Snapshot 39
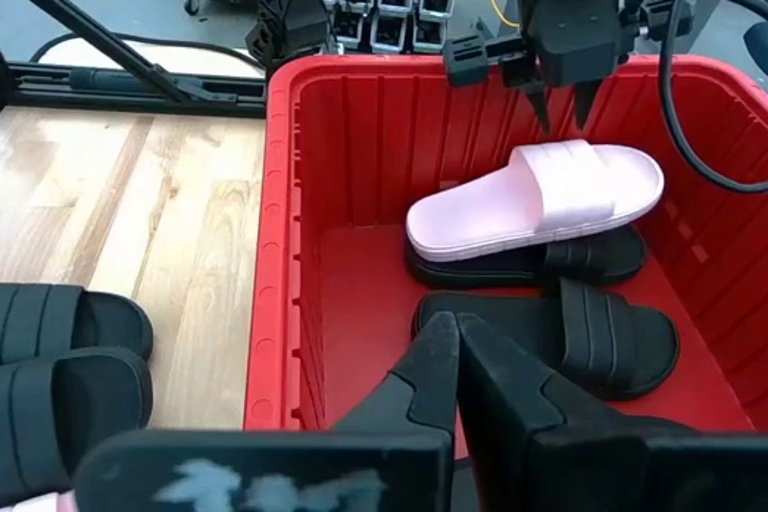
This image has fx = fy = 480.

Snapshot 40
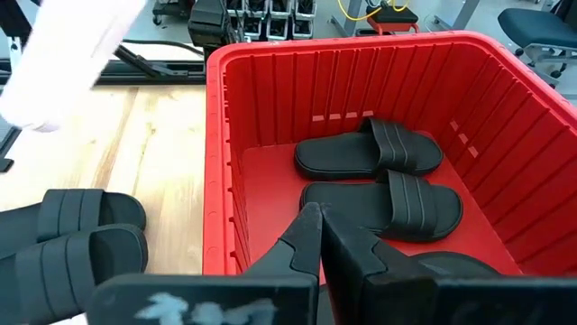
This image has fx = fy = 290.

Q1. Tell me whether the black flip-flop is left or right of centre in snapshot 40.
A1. left

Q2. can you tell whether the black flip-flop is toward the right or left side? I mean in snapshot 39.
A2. right

